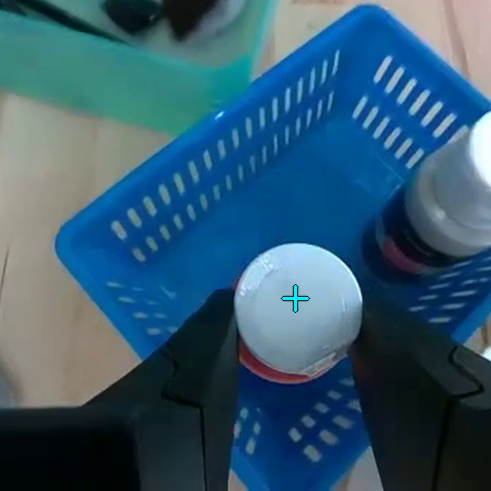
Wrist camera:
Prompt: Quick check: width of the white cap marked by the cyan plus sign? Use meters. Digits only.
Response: 0.026

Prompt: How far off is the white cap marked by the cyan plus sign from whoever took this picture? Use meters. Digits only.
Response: 0.095

